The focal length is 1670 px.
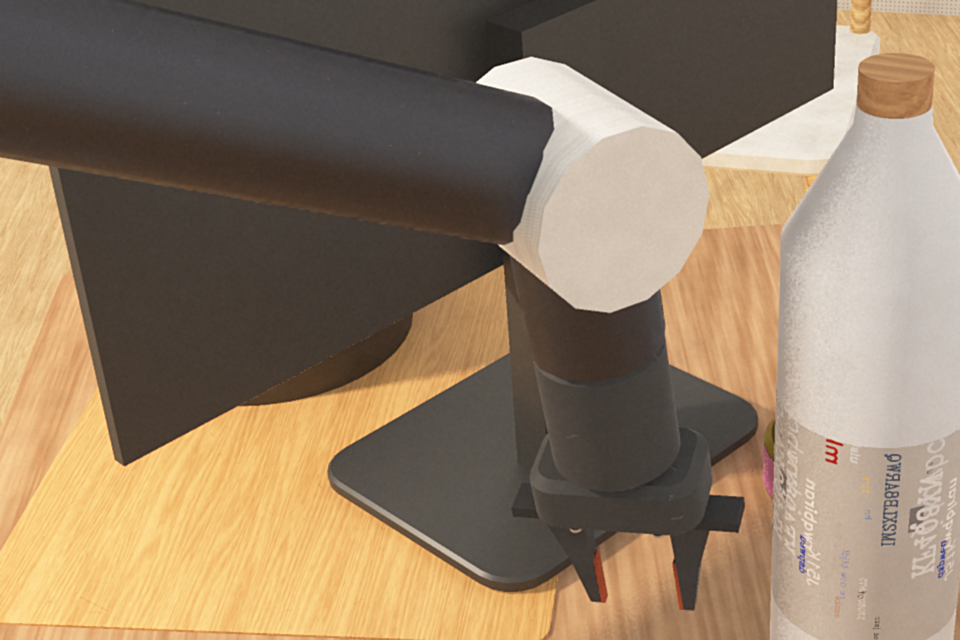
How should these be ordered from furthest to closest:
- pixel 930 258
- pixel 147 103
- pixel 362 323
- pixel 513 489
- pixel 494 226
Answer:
pixel 513 489 > pixel 362 323 > pixel 930 258 > pixel 494 226 > pixel 147 103

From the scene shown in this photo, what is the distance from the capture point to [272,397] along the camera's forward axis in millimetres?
1051

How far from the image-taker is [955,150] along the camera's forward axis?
2985 millimetres

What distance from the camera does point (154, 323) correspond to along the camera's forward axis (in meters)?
0.747

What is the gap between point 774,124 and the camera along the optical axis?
2.057m

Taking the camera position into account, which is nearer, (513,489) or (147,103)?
(147,103)

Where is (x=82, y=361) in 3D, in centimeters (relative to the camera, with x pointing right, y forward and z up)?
(-26.6, 111.7, -2.8)

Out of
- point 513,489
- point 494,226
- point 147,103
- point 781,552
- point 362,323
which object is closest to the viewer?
point 147,103

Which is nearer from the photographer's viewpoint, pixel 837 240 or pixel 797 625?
pixel 837 240

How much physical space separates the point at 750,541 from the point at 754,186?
206.9 centimetres

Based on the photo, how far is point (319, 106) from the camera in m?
0.506

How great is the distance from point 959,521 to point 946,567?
23 mm

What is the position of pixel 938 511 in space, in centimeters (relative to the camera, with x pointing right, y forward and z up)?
(20.2, 73.7, -8.5)

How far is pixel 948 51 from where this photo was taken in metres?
3.366

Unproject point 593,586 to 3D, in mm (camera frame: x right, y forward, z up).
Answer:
(48, 711, -114)

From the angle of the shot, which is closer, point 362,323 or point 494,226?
point 494,226

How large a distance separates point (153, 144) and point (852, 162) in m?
0.315

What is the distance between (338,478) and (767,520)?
0.803ft

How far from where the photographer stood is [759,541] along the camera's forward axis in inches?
35.73

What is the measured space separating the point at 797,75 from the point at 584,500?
46.4 centimetres

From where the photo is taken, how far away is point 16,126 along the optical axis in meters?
0.462

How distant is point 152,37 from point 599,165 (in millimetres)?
153

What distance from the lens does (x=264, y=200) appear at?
0.523m
